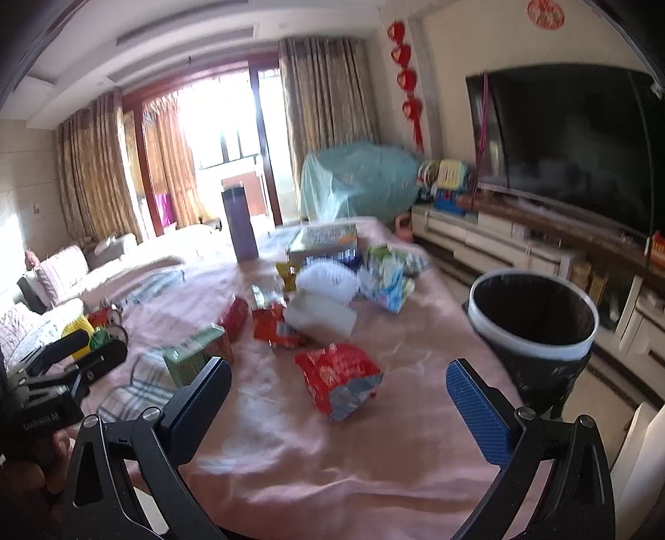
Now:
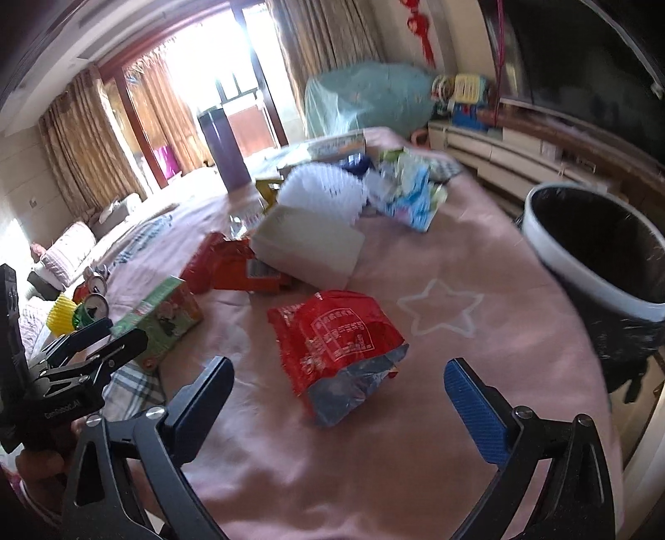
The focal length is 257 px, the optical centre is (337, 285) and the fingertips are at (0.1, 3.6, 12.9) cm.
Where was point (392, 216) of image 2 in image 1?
[376, 302]
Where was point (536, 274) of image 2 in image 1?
[470, 338]
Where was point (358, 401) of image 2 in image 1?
[354, 407]
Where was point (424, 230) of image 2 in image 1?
[396, 312]
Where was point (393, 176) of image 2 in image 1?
[378, 272]
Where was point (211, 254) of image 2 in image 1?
[239, 315]
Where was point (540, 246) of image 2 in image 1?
[475, 321]
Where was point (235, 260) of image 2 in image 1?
[270, 322]
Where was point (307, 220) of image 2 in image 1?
[320, 300]
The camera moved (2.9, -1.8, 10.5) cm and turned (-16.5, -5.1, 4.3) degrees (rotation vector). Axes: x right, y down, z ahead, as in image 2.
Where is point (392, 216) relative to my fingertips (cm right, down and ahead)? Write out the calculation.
In image 1: (376, 302)
Lens distortion: small
Without the rotation = (376, 302) rotated by (16.5, 5.1, -4.3) degrees = (400, 223)
Shift in x = 400 - 392 = 8 px, too small to triangulate
Depth: about 22.4 cm
Right of the camera: about 5.0 cm
Down from the camera: about -6.2 cm
From the fingertips = (right, down, depth) - fingertips = (5.0, -6.2, 22.4) - (0.1, 3.6, 12.9) = (4.9, -9.8, 9.5) cm
If I closed now, would that point be between the fingertips? no
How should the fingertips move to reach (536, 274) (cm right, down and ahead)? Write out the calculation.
In image 1: (470, 338)
Lens distortion: too large to triangulate
Depth: about 14.6 cm
Right of the camera: about 14.6 cm
Down from the camera: about -0.8 cm
From the fingertips = (right, down, depth) - fingertips = (14.6, -0.8, 14.6) - (0.1, 3.6, 12.9) = (14.5, -4.4, 1.7) cm
If I closed now, would that point be between the fingertips? no
